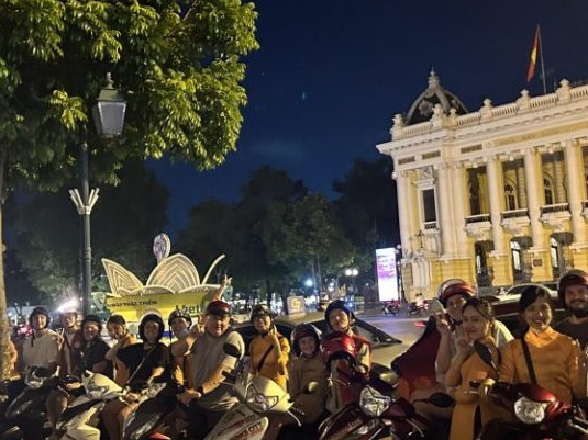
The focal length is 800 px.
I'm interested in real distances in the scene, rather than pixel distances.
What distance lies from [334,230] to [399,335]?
28.4 metres

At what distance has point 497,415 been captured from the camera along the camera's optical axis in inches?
171

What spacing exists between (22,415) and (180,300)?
867 cm

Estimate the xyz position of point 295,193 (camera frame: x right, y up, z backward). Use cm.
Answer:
(9, 179, -5380)

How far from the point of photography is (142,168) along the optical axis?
3465cm

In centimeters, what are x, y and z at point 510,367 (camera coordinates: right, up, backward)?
(119, -81, -439)

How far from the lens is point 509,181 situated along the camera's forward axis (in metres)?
54.5

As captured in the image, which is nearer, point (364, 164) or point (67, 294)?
point (67, 294)

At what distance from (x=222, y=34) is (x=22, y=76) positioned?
2.87m

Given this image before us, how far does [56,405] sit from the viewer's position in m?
8.30

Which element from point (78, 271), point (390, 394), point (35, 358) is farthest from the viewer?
point (78, 271)

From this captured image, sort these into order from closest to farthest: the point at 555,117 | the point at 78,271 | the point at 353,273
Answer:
the point at 78,271, the point at 555,117, the point at 353,273

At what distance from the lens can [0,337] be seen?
11.5 metres

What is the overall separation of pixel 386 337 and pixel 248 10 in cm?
522

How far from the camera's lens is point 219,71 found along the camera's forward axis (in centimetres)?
1212

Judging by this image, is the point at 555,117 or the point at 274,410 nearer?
the point at 274,410

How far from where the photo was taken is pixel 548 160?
173 ft

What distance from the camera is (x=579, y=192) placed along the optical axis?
4915 cm

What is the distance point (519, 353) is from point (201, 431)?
3196 millimetres

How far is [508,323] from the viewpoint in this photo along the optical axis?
6.59 metres

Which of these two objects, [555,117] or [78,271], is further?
[555,117]

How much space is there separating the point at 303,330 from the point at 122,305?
10959 mm

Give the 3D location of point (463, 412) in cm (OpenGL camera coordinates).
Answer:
(97, -110, -460)
